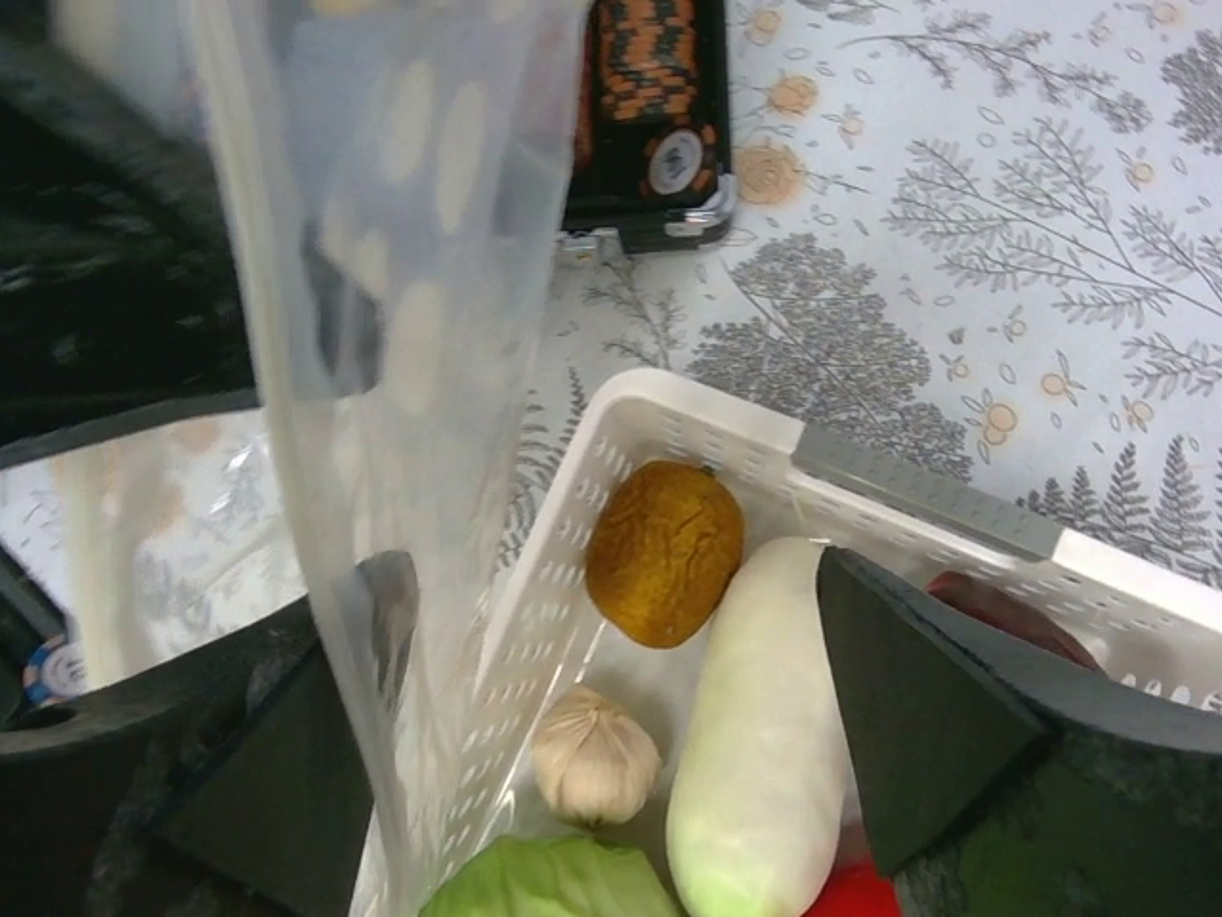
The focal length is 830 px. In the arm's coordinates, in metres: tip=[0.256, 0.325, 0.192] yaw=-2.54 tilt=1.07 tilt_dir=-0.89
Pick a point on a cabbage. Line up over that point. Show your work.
Cabbage: at (568, 877)
Spot straight below the gripper: (678, 594)
Gap right in the picture ~ -0.033 m
Gap up in the picture ~ -0.087 m
Picture right, in the arm's axes = (cos(yaw), sin(yaw)) = (cos(-2.54), sin(-2.54)) = (-0.824, -0.566)
Picture up, in the arm's axes = (-sin(yaw), cos(yaw)) = (0.566, -0.824)
Move = gap right * picture right + gap up * picture up = -0.033 * (-0.824, -0.566) + (-0.087) * (0.566, -0.824) = (-0.022, 0.090) m
New position = tip + move = (0.256, 0.325) + (-0.022, 0.090) = (0.234, 0.415) m
Length of the move = sqrt((-0.022)**2 + 0.090**2) = 0.093 m
Lined up before moving (within 0.02 m)? 0.093 >= 0.02, so no
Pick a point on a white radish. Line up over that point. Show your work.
White radish: at (760, 782)
Spot straight below the gripper: (678, 594)
Gap right in the picture ~ 0.026 m
Gap up in the picture ~ -0.059 m
Picture right, in the arm's axes = (cos(yaw), sin(yaw)) = (cos(-2.54), sin(-2.54)) = (-0.824, -0.566)
Picture up, in the arm's axes = (-sin(yaw), cos(yaw)) = (0.566, -0.824)
Move = gap right * picture right + gap up * picture up = 0.026 * (-0.824, -0.566) + (-0.059) * (0.566, -0.824) = (-0.055, 0.034) m
New position = tip + move = (0.256, 0.325) + (-0.055, 0.034) = (0.201, 0.359) m
Length of the move = sqrt((-0.055)**2 + 0.034**2) = 0.065 m
Lined up before moving (within 0.02 m)? 0.065 >= 0.02, so no
